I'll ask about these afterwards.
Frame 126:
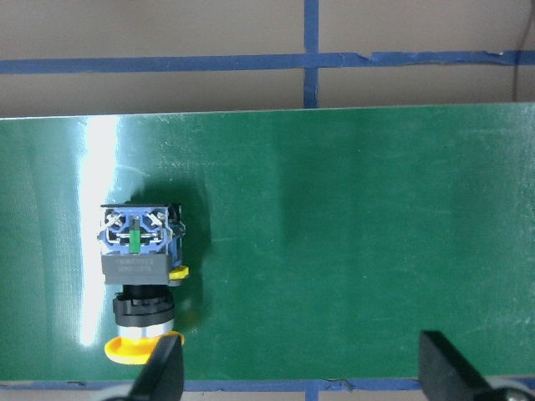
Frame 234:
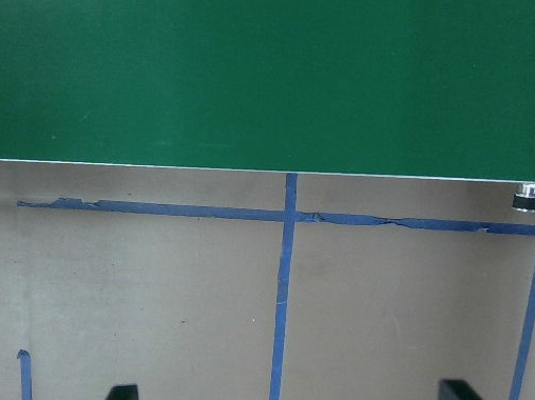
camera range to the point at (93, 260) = 45cm
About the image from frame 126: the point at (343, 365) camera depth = 22cm
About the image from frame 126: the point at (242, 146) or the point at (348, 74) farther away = the point at (348, 74)
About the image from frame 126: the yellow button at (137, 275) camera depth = 20cm
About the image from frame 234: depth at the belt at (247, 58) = 35cm
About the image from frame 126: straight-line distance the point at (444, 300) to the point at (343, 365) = 7cm
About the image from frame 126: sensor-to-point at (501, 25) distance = 26cm
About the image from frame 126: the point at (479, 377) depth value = 11cm
